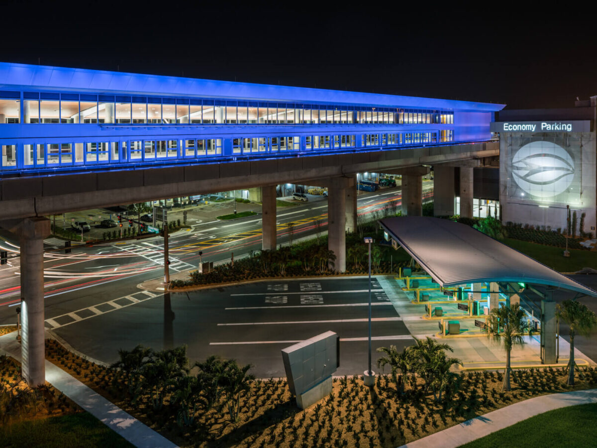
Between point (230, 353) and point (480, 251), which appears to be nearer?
point (230, 353)

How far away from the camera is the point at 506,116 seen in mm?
60469

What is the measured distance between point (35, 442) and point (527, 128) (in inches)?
2052

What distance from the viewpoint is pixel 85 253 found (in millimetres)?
50469

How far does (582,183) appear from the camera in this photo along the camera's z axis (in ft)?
171

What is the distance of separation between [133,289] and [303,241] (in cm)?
2025

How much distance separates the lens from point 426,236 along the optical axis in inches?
1428

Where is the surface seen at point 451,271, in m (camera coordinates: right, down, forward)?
(7.73, 2.37, 26.67)

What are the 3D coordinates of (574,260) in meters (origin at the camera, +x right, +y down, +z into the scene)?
(23.39, 3.09, 44.69)

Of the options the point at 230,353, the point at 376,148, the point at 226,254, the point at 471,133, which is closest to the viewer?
the point at 230,353

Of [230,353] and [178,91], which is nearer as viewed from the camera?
[230,353]

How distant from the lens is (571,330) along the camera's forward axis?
71.8ft

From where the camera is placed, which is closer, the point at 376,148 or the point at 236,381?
the point at 236,381

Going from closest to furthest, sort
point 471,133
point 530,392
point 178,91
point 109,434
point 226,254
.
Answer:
1. point 109,434
2. point 530,392
3. point 178,91
4. point 226,254
5. point 471,133

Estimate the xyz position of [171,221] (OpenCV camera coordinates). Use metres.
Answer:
(-15.87, -0.34, 66.19)

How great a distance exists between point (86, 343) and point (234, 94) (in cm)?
2290

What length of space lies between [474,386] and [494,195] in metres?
45.8

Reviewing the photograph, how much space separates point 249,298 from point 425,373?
16374mm

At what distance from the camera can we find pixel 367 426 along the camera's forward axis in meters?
19.2

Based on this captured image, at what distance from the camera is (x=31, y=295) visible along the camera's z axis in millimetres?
22469

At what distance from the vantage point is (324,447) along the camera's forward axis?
17.8m

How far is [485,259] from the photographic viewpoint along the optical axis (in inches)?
1142

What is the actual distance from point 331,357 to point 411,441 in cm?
471
